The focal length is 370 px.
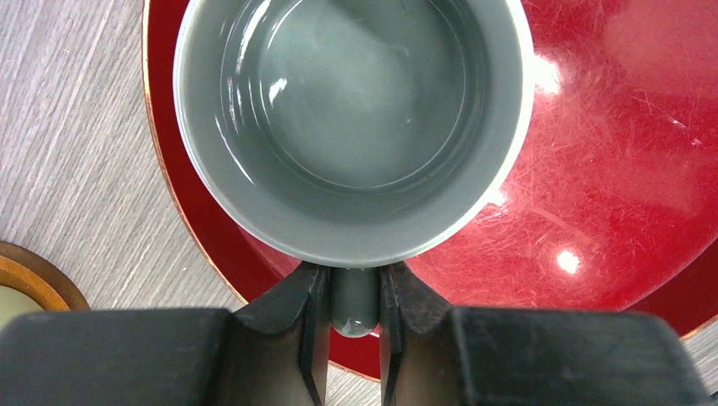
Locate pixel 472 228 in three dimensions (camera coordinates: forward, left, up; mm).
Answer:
(195, -60, -12)

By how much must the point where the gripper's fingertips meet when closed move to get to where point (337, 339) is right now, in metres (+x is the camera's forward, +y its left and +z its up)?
(0.059, 0.010, -0.059)

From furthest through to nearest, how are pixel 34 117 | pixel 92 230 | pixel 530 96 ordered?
pixel 92 230, pixel 34 117, pixel 530 96

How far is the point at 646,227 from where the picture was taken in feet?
0.625

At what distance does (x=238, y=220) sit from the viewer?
10.5 centimetres

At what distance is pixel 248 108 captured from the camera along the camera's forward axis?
12.6cm

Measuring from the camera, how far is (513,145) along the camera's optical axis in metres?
0.094

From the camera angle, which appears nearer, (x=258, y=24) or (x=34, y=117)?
(x=258, y=24)

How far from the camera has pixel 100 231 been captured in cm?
20.6

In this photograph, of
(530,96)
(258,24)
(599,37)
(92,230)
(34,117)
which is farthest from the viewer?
(92,230)

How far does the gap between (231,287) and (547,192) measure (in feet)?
0.551

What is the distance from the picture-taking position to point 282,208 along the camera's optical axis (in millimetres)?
116

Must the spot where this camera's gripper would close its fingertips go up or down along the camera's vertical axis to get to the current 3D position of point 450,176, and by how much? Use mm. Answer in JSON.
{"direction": "up", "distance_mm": 27}

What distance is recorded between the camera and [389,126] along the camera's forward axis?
14.0 cm

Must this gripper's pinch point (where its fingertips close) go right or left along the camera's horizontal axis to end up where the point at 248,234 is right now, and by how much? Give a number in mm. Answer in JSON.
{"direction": "left", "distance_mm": 58}

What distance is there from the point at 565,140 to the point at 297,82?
131 mm

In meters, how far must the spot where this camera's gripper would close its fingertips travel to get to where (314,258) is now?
0.044

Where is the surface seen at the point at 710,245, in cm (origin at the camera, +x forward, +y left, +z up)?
(19.0, -18.5, -2.1)

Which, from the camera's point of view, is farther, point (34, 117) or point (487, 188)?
point (34, 117)

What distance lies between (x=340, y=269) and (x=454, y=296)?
0.379 ft

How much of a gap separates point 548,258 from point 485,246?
1.40 inches

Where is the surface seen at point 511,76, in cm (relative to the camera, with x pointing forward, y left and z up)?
(9.1, -3.8, 3.2)

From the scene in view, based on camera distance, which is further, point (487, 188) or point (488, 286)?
point (488, 286)

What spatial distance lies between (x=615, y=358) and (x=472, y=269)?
0.179 m

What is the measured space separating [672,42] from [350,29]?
145mm

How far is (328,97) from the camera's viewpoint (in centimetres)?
13.9

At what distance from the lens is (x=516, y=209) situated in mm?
190
